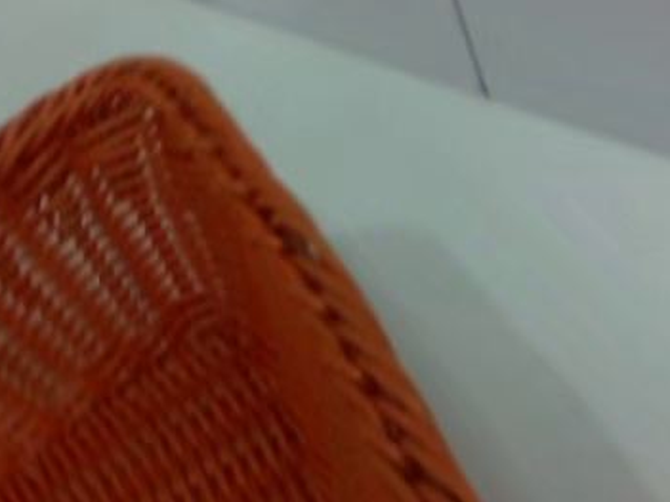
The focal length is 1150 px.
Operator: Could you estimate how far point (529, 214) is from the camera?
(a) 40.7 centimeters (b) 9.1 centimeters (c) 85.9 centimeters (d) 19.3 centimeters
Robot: a
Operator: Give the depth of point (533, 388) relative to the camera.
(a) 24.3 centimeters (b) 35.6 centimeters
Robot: b
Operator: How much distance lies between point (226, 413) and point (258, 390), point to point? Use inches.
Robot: 0.5 inches
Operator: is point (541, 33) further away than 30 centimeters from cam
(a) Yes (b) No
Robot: a
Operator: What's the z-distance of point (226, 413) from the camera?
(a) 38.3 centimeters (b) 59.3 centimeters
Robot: a
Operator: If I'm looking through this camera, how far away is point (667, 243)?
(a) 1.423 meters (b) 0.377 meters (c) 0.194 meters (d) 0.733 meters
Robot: b
